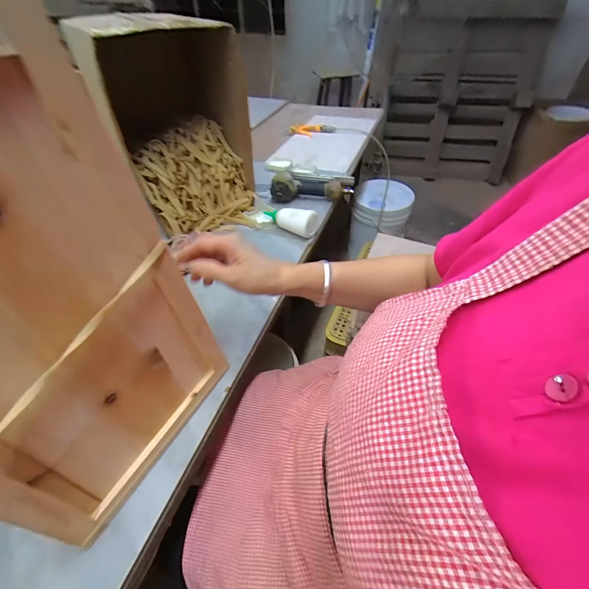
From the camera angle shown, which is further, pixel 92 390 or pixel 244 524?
pixel 244 524

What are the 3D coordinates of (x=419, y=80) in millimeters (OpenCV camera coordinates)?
(836, -1435, 1954)

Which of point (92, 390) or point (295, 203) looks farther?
point (295, 203)

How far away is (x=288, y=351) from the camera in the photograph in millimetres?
891

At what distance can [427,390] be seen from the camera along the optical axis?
16.8 cm

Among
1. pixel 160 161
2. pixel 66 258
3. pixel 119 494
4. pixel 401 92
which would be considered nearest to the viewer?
pixel 66 258

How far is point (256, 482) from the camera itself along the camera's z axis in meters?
0.45

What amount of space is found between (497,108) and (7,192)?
2.77 m

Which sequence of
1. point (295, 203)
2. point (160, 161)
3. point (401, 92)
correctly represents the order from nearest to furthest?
point (160, 161)
point (295, 203)
point (401, 92)

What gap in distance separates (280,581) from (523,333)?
15.72 inches

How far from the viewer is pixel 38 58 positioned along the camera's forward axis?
172 millimetres

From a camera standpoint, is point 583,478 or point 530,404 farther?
point 530,404

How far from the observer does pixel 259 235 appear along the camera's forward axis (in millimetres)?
724

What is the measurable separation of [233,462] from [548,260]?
19.04 inches

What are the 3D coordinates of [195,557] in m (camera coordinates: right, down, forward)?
(-0.138, 0.364, 0.407)

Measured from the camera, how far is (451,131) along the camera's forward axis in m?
2.12

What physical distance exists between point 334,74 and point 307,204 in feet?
5.82

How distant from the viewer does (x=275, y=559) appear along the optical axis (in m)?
0.37

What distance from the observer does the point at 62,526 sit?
0.29 metres

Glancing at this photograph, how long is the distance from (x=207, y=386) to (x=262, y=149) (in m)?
1.11

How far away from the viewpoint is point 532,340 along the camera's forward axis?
0.525 ft

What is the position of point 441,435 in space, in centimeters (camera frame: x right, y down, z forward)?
(7.5, 7.1, 15.0)

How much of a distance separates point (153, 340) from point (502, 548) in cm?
32.6
